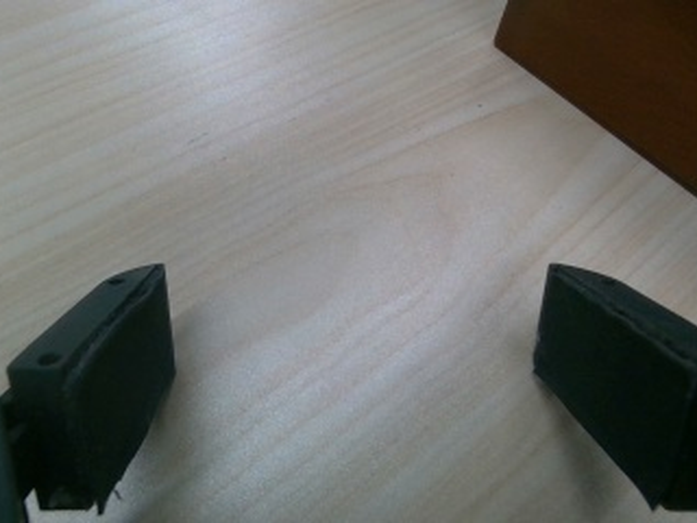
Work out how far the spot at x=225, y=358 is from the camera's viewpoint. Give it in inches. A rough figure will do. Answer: Its depth is about 4 inches.
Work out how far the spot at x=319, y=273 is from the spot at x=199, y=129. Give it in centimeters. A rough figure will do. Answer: My estimate is 6 centimeters.
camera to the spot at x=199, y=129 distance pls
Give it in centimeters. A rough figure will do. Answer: About 13 centimeters.
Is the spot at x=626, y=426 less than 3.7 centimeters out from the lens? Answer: Nope
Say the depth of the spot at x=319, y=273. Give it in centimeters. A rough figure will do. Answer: It's roughly 11 centimeters from the lens.
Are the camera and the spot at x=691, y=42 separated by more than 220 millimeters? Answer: Nope
